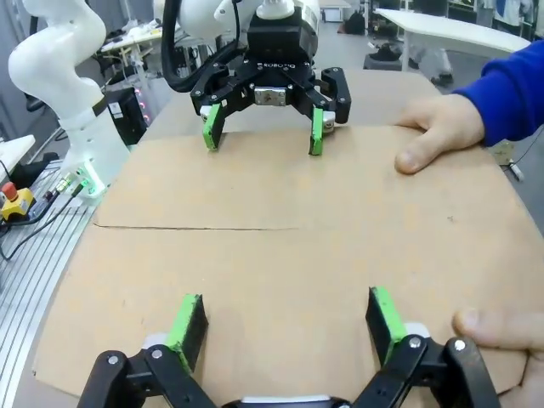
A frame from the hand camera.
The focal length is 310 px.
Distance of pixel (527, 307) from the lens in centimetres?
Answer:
13.6 cm
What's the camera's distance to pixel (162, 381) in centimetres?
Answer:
8.5 cm
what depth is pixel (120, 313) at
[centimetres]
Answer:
14.8 cm
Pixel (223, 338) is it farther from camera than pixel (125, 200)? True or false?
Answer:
false
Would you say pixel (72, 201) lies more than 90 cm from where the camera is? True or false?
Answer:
false
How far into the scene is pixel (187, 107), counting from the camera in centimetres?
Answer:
57.8 cm
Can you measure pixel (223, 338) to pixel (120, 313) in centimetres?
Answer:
6.1 cm
